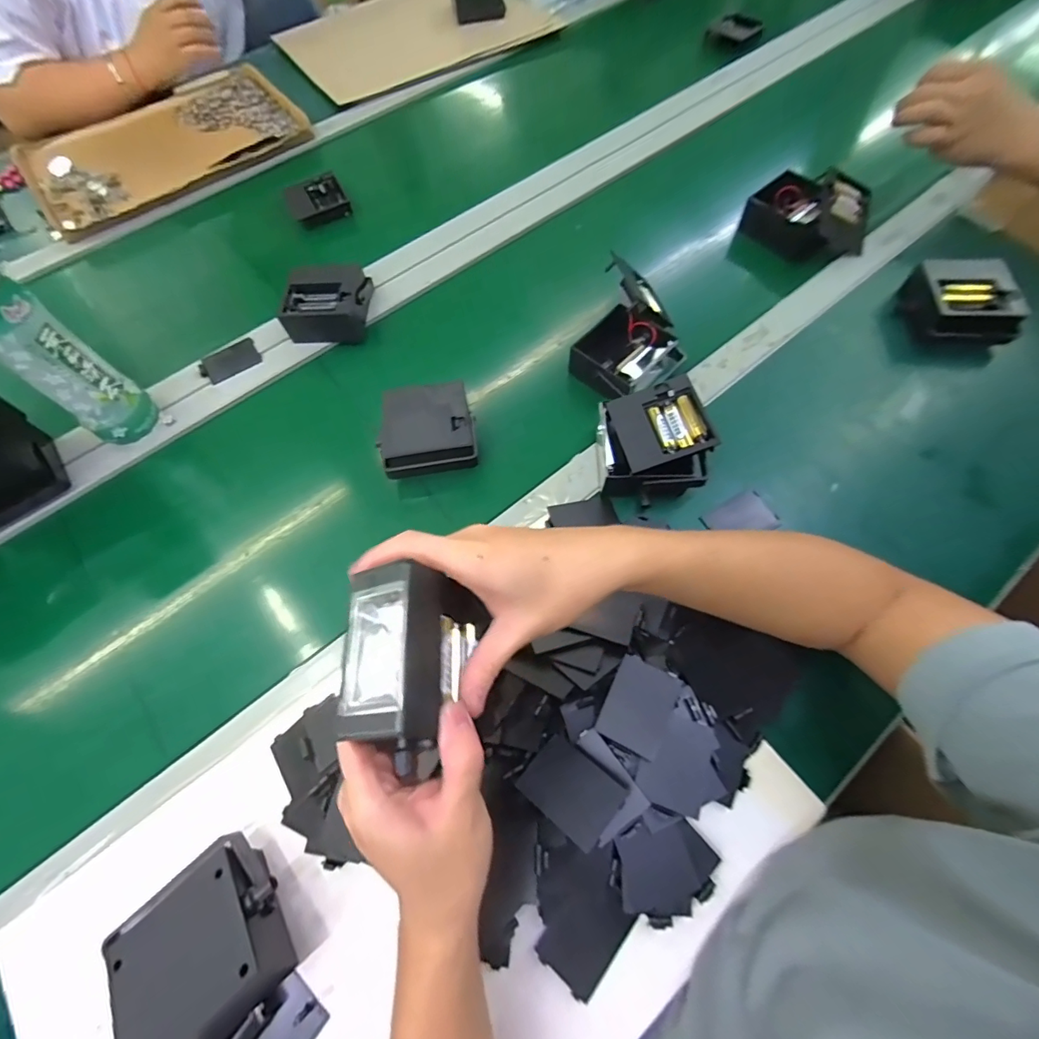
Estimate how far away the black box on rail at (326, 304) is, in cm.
55.9
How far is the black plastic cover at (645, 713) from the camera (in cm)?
35.2
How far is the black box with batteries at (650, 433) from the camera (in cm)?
44.2
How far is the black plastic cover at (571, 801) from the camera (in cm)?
32.4
